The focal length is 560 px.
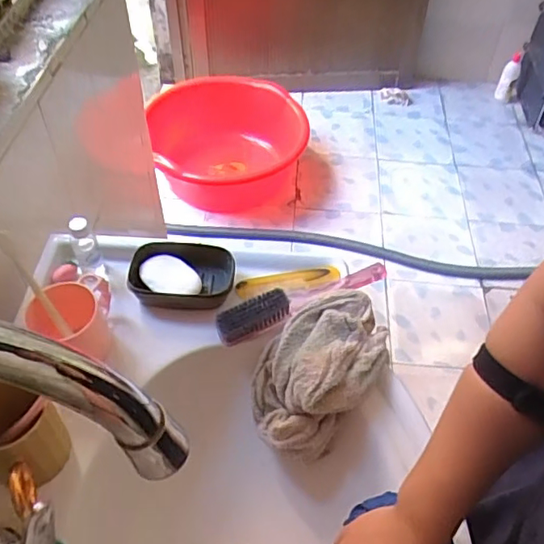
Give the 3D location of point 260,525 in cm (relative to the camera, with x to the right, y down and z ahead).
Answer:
(-1.4, 31.0, 68.1)

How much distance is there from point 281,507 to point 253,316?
0.241 metres

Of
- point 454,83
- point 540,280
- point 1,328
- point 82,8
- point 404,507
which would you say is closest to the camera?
point 1,328

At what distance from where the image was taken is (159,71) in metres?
2.485

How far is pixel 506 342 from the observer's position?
43.6 cm

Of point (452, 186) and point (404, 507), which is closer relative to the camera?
point (404, 507)

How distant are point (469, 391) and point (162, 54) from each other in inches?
91.43

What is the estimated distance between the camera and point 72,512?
62.6 centimetres

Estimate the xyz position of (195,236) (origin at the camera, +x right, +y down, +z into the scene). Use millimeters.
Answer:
(-258, -119, 1890)

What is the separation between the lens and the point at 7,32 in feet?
2.814

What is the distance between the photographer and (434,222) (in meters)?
1.956

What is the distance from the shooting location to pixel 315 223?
6.407 feet

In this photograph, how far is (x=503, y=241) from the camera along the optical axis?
6.244 ft

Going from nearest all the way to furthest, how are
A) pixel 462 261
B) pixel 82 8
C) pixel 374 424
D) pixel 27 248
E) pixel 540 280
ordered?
pixel 540 280 → pixel 374 424 → pixel 82 8 → pixel 27 248 → pixel 462 261

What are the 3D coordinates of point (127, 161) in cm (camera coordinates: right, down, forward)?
(-41.0, -31.6, 159.2)

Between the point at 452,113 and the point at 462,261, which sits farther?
the point at 452,113

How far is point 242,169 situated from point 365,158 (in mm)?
483

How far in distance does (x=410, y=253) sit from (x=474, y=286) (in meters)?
0.225

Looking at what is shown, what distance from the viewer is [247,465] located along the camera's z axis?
0.700m

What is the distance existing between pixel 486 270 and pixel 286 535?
53.07 inches

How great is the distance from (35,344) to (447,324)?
1601 millimetres

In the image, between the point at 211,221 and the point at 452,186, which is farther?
the point at 452,186

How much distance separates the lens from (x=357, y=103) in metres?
2.621
